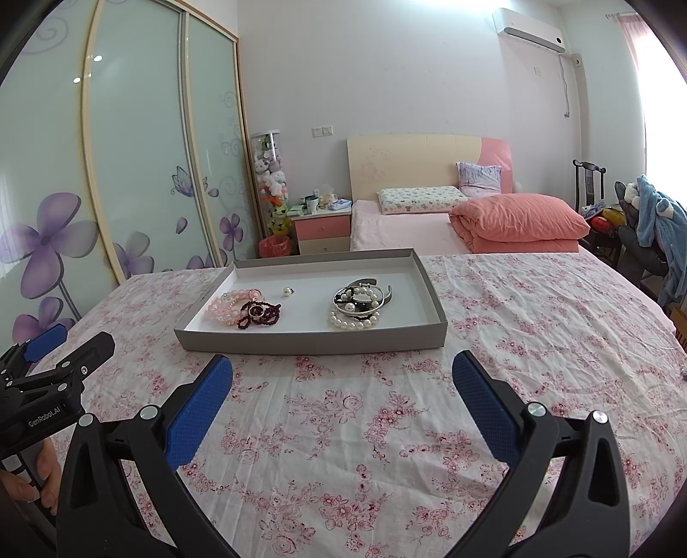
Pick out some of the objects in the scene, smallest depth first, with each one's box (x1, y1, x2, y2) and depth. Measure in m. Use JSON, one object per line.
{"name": "grey shallow tray", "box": [175, 249, 447, 355], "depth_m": 0.315}
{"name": "pink bead bracelet", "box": [208, 289, 264, 326], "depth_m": 0.367}
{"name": "pink folded quilt", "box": [450, 194, 590, 253], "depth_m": 0.981}
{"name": "patterned pillow", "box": [377, 186, 468, 215], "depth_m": 1.715}
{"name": "patterned pillow", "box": [456, 162, 502, 198], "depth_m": 1.869}
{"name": "red trash bin", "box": [258, 236, 291, 258], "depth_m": 1.975}
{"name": "pink nightstand", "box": [290, 208, 351, 255], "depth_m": 2.018}

